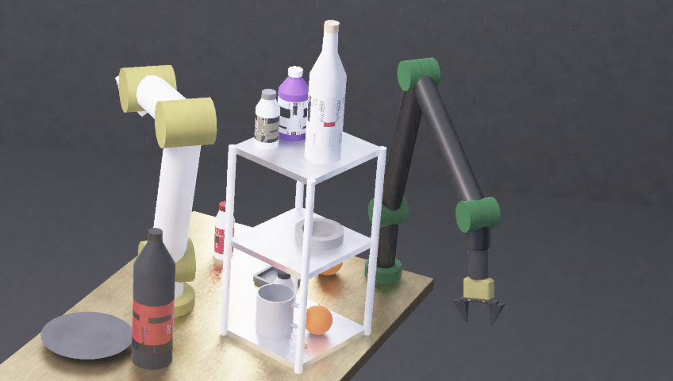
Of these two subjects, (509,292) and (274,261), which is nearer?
(274,261)

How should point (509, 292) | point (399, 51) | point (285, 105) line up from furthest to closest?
point (399, 51)
point (509, 292)
point (285, 105)

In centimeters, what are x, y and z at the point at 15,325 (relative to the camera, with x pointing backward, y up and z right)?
(-604.1, -42.1, -100.6)

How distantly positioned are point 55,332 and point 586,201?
3.29 meters

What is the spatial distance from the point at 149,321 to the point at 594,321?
2.57m

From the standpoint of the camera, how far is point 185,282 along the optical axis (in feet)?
14.39

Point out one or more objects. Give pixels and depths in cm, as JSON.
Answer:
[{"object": "bottle", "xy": [326, 101], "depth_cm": 395.0}]

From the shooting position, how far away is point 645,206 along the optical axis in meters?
7.09

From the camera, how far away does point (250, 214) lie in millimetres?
6822

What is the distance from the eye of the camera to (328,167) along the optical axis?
4004 millimetres

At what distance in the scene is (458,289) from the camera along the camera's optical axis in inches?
253.40

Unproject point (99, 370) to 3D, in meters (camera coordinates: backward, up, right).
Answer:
(-4.097, -0.382, -0.503)

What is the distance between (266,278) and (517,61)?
260.9 centimetres

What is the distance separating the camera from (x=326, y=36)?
12.844ft

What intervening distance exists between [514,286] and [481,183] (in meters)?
0.73

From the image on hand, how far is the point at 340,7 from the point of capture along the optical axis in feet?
22.48

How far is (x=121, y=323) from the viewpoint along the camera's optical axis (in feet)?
13.90
